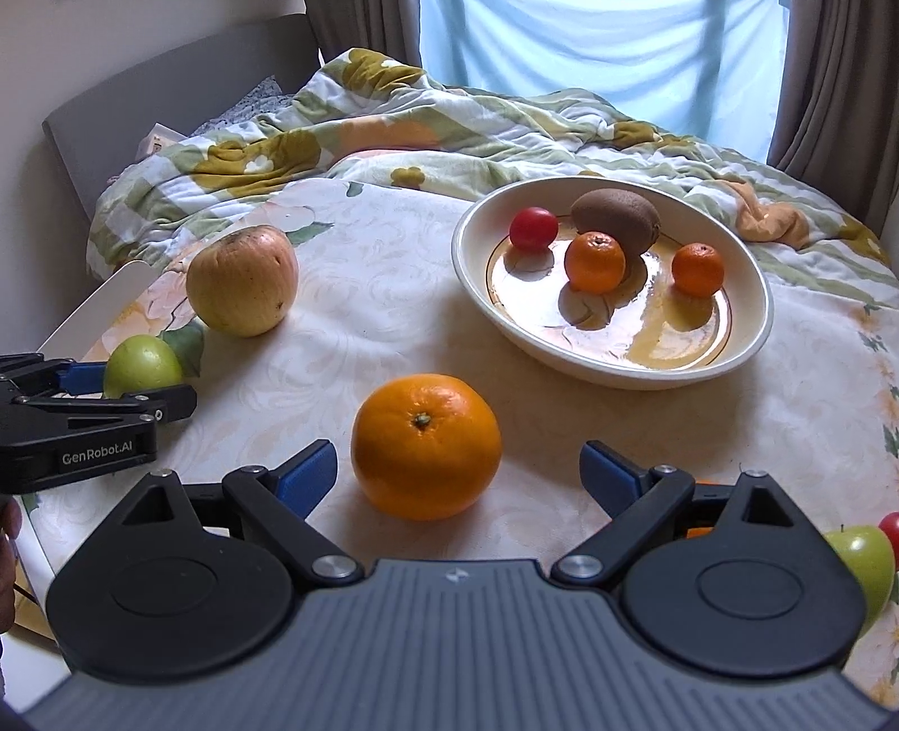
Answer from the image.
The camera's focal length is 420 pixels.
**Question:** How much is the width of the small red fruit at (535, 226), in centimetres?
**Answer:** 3.0 cm

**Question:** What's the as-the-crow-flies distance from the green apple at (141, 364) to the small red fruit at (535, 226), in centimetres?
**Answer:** 24.2 cm

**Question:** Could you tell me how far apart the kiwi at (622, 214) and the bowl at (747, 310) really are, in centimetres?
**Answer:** 9.6 cm

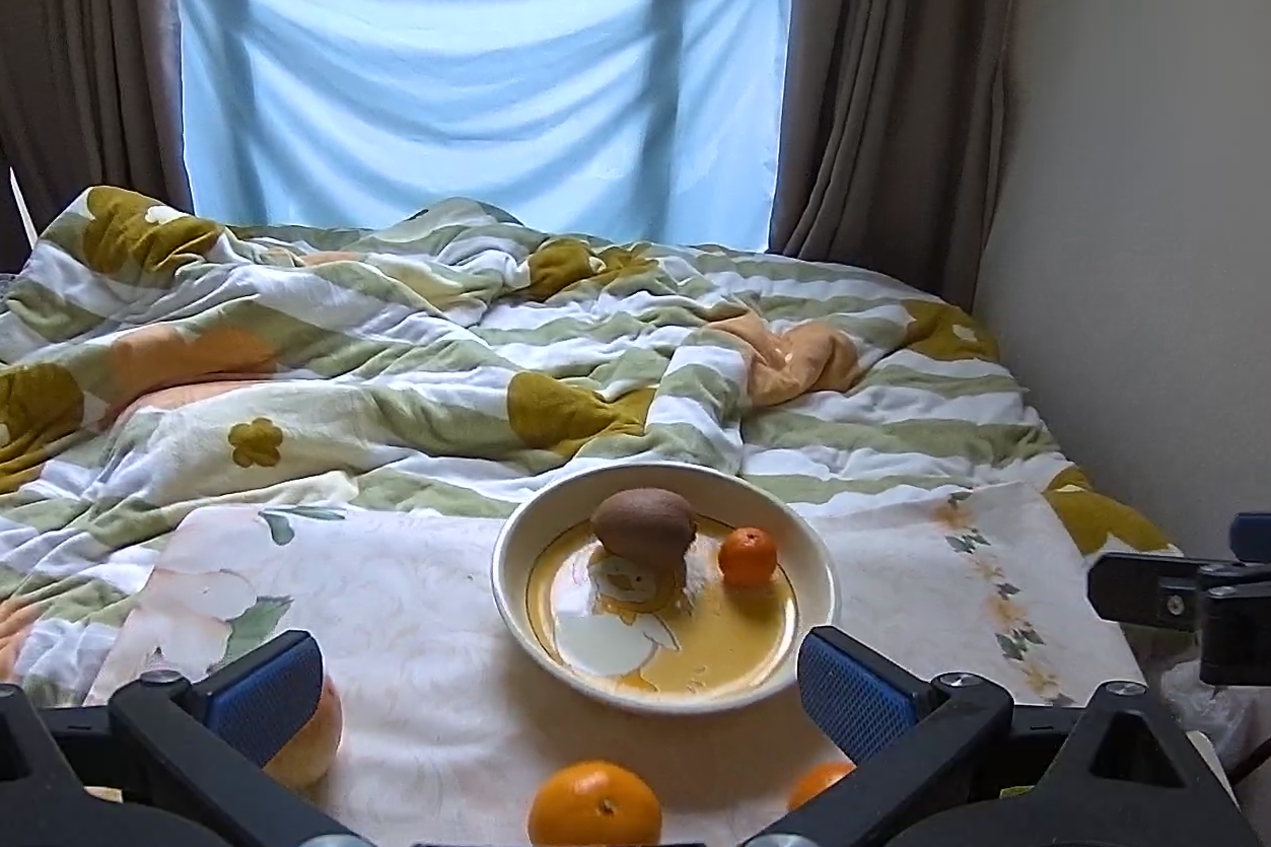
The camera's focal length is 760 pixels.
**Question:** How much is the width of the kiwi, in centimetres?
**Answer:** 5.8 cm

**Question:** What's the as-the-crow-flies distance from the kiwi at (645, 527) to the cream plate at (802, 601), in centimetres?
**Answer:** 10.2 cm

